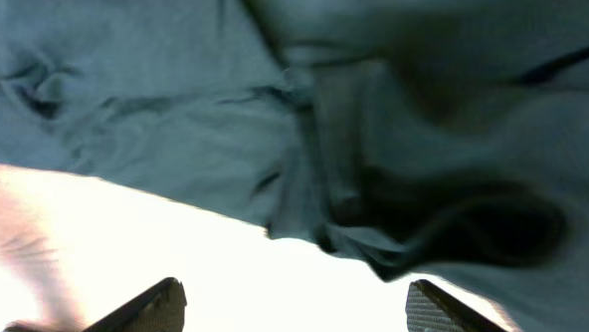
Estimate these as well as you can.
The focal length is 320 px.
Is the fabric located at [331, 119] less than 3.2cm from where the fingers end? nope
